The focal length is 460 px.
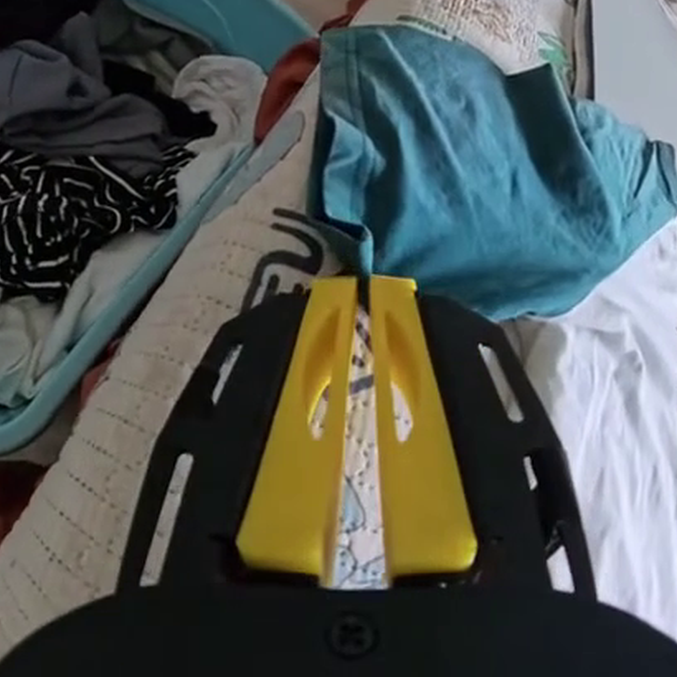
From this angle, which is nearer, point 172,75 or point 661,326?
point 661,326

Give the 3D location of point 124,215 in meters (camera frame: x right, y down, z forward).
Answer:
(-0.197, -0.107, 0.389)

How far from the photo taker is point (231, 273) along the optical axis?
181mm

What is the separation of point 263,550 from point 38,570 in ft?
0.416

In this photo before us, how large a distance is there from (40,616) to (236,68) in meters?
0.581

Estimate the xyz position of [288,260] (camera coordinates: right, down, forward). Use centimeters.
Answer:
(-2.0, -3.1, 18.3)

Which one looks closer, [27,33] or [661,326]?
[661,326]

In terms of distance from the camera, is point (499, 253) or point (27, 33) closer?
point (499, 253)

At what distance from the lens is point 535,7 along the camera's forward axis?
14.81 inches

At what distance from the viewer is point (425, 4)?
0.941 feet

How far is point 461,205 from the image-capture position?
0.202 m

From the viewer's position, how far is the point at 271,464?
0.077 meters

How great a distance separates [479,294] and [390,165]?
0.235 feet

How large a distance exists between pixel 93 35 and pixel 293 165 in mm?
418

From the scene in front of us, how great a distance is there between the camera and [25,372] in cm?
36.9

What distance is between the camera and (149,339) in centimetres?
17.6

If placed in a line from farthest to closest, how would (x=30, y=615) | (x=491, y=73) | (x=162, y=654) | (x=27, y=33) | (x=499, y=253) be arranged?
(x=27, y=33)
(x=491, y=73)
(x=499, y=253)
(x=30, y=615)
(x=162, y=654)

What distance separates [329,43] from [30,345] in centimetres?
36.2

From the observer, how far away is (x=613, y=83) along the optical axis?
0.365 m

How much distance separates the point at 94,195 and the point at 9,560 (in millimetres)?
339

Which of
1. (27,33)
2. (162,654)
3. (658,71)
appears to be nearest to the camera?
(162,654)

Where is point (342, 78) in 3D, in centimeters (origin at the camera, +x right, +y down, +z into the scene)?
(0.1, -14.1, 22.7)

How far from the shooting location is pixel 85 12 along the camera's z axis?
0.400 meters
